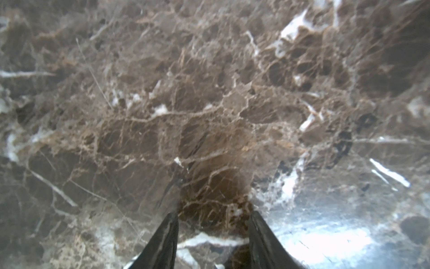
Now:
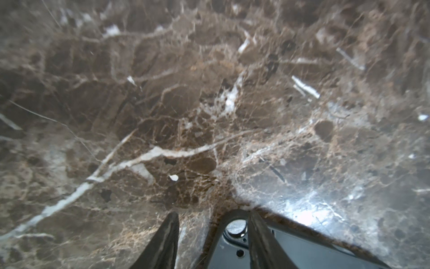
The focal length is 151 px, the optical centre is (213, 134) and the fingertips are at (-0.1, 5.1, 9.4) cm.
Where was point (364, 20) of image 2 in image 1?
out of view
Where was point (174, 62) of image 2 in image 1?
[223, 142]
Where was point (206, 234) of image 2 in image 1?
out of view
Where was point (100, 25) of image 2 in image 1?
[148, 104]
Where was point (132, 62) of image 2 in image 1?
[180, 142]
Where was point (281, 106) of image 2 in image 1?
[354, 195]
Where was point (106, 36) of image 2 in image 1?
[154, 116]
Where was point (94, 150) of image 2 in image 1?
[141, 231]
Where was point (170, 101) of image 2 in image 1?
[218, 185]
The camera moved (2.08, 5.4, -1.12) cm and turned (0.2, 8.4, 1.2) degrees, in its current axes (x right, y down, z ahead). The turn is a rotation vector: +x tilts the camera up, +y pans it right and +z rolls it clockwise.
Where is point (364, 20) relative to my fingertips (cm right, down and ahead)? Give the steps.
In image 1: out of view, so can't triangulate
Depth ≈ 11.8 cm
Right of the camera ≈ 11.9 cm
Down from the camera ≈ -8.3 cm
Offset = (right, down, depth) - fingertips = (11.9, -8.3, 11.8) - (-0.1, 5.1, 9.4) = (12.0, -13.4, 2.4) cm
Between the fingers? no
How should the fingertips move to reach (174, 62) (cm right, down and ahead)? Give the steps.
In image 1: (223, 142)
Lens distortion: small
With the camera's turn undone = (223, 142) rotated by (-0.2, -8.4, -1.2) degrees = (201, 143)
Parallax in y = 143 - 62 = 81 px
Pixels from centre = 143 - 134 = 9 px
Depth = (focal length × move down - pixels from centre × move ahead) / parallax = (151 × 5.4 - 9 × (-1.12)) / 81 = (815.4 - (-10.08)) / 81 = 825.48 / 81 = 10.2 cm
Right of the camera ≈ -2.6 cm
Down from the camera ≈ -4.6 cm
Offset = (right, down, depth) - fingertips = (-2.6, -4.6, 10.2) - (-0.1, 5.1, 9.4) = (-2.5, -9.7, 0.8) cm
Between the fingers? no
